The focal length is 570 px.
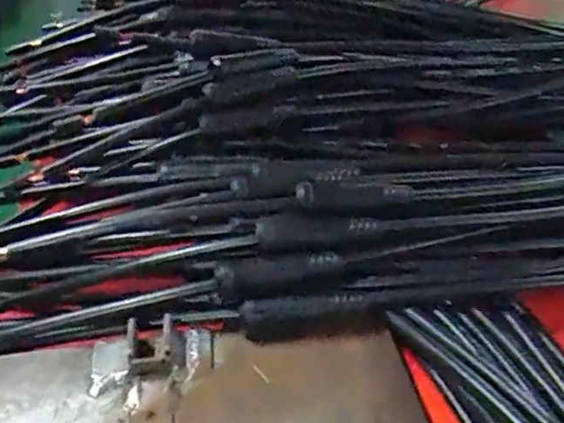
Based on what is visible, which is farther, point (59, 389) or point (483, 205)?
point (483, 205)

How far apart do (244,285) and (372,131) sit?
0.193 metres

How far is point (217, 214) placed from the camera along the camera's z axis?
36.3 cm

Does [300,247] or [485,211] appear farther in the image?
[485,211]

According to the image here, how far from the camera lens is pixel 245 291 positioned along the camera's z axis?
33.3 centimetres

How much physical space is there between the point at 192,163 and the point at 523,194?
232 mm

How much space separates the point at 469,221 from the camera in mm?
362

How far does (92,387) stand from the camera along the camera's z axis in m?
0.306

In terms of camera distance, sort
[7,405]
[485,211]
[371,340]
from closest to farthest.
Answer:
[7,405]
[371,340]
[485,211]

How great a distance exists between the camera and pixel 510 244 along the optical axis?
1.207 feet

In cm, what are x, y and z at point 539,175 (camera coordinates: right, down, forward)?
(18.4, -2.6, 40.2)

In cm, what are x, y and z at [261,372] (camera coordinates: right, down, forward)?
(-1.1, 8.9, 31.5)

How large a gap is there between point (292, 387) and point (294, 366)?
0.043 feet

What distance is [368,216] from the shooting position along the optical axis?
13.72 inches

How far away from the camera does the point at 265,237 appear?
34.0 cm

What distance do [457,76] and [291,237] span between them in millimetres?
272

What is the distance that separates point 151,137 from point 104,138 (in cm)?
4.0

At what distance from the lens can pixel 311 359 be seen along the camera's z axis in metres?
0.325

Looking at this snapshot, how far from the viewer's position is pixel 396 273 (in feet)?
1.138

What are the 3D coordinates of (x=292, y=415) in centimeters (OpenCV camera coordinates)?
(0.6, 10.7, 29.7)

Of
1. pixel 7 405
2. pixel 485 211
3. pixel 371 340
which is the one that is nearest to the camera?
pixel 7 405

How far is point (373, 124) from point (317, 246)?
0.539ft

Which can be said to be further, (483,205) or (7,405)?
(483,205)
